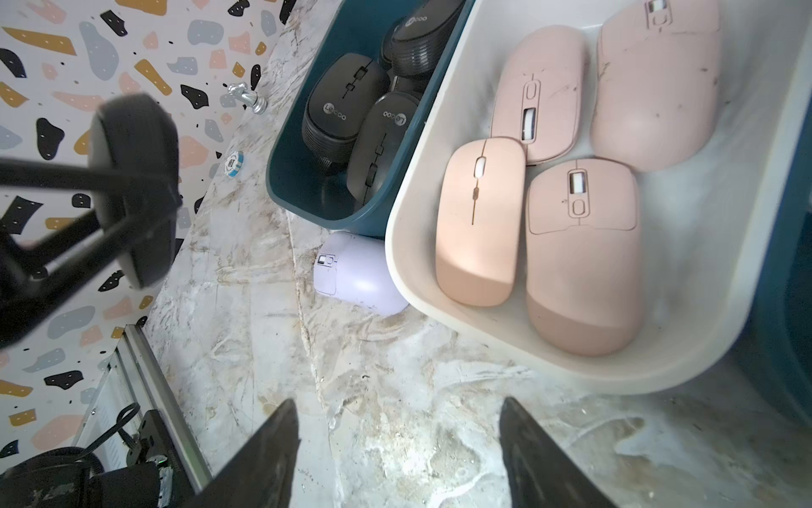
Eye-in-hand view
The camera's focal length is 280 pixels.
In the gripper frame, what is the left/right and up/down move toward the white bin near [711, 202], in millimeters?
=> right 161 / up 44
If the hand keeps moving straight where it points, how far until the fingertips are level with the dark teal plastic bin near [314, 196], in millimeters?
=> 247
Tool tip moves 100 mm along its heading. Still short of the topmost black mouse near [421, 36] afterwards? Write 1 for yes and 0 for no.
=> 1
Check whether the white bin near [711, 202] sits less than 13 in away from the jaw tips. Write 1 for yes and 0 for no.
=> 1
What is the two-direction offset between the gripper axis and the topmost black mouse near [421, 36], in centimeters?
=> right 1.5 / up 13.0
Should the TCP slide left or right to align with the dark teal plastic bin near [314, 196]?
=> left
